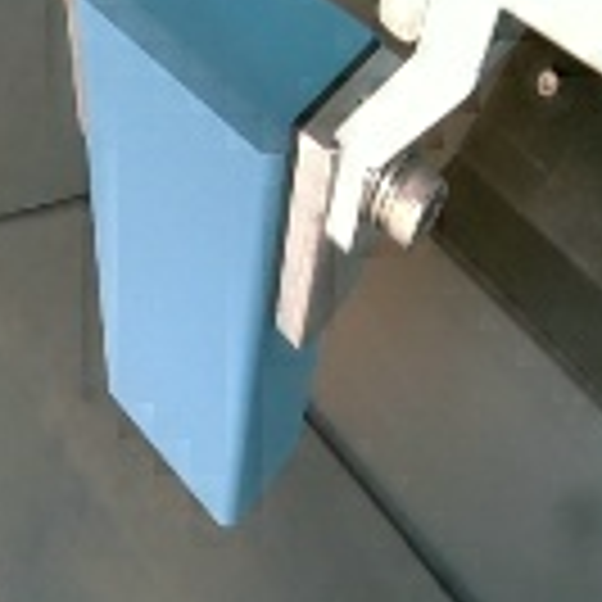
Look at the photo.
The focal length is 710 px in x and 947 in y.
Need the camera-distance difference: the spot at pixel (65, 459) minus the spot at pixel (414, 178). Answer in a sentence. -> The gap is 31.5 centimetres.
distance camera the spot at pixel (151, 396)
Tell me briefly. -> Approximately 17.9 centimetres.
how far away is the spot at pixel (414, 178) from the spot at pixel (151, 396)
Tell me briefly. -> Around 9.3 centimetres, point to point.
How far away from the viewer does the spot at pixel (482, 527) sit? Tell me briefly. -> Estimated at 41.6 centimetres.
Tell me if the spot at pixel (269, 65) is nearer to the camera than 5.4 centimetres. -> nope
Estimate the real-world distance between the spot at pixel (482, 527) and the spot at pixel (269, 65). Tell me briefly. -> Just about 33.6 centimetres.
